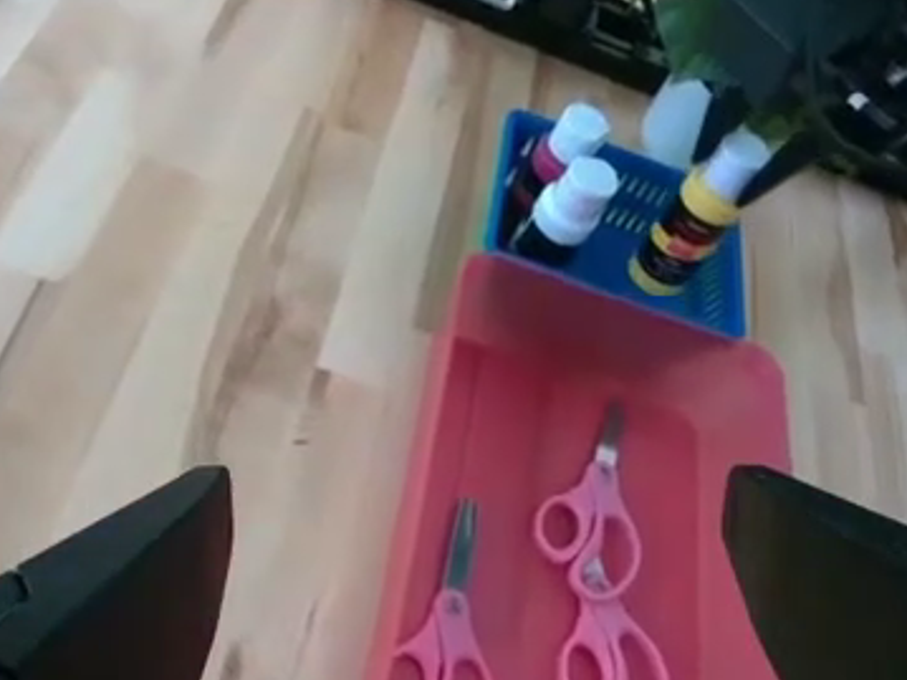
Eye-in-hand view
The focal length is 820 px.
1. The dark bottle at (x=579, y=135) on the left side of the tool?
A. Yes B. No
B. No
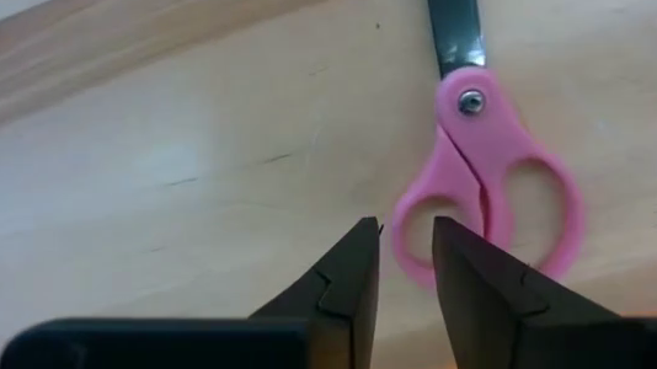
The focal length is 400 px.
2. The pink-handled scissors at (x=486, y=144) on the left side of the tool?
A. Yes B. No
B. No
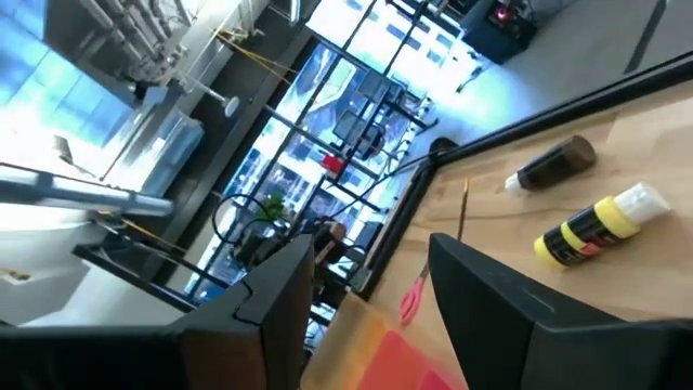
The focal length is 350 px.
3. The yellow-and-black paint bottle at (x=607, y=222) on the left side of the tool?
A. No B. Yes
A. No
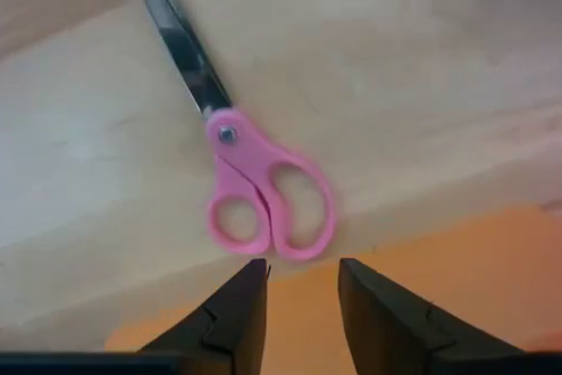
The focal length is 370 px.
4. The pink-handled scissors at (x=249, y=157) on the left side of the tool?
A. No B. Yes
B. Yes
